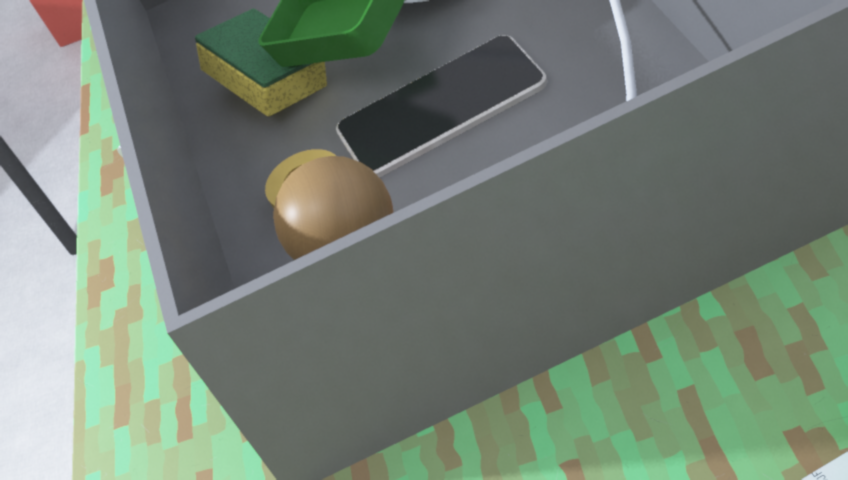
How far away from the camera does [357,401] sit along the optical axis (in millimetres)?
707

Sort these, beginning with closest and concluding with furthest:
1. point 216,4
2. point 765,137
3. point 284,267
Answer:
point 284,267
point 765,137
point 216,4

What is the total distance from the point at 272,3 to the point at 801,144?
56.8 centimetres

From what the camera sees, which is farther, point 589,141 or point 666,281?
point 666,281

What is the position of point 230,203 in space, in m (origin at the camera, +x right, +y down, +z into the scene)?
(-0.151, -0.028, 0.936)

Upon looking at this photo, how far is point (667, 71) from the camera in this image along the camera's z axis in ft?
2.913

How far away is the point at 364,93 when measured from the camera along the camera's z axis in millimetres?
976

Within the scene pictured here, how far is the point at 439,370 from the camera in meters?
0.713

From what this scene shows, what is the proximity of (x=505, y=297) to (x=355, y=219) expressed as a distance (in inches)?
3.83

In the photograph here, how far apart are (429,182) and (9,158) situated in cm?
114.9

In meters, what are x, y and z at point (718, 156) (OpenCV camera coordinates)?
(0.165, -0.047, 0.674)

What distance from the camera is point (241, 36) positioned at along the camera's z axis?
99.4cm

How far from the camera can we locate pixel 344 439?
0.726 m

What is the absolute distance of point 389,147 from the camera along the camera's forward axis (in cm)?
91.1

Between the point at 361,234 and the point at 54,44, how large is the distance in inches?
78.77

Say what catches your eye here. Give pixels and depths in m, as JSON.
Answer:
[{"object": "sponge", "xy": [254, 66], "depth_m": 0.961}]

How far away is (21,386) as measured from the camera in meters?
1.828

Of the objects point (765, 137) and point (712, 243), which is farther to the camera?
point (712, 243)
